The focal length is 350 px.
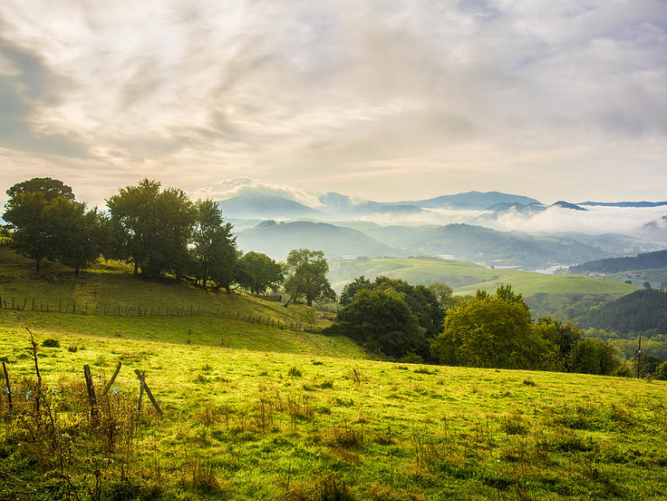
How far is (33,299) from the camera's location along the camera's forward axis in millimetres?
44345

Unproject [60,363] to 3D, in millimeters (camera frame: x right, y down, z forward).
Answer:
(-13566, 5666, 18831)

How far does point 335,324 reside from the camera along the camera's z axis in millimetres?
66468

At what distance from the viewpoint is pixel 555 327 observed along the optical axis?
61431 millimetres

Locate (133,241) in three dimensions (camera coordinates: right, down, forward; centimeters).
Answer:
(-3309, -140, 6164)

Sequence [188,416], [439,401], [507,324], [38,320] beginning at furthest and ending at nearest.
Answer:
[507,324] → [38,320] → [439,401] → [188,416]

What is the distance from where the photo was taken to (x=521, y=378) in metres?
23.7

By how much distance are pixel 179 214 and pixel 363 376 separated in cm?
5484

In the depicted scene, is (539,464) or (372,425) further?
(372,425)

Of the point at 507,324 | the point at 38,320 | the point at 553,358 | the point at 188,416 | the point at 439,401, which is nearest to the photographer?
the point at 188,416

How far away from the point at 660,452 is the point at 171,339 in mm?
39782

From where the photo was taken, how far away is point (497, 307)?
47.0 metres

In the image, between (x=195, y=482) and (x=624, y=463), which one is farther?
(x=624, y=463)

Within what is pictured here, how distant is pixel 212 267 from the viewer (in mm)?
69290

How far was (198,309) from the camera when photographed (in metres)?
55.8

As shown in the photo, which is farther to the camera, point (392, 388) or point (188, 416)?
point (392, 388)

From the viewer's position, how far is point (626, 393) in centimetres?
1937

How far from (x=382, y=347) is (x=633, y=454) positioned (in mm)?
52486

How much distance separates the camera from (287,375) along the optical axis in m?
21.2

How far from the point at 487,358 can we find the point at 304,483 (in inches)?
1667

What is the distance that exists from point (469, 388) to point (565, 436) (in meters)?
8.66

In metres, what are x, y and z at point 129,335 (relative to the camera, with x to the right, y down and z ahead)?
(-20.54, 8.64, 37.56)

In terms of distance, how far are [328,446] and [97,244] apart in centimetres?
6054
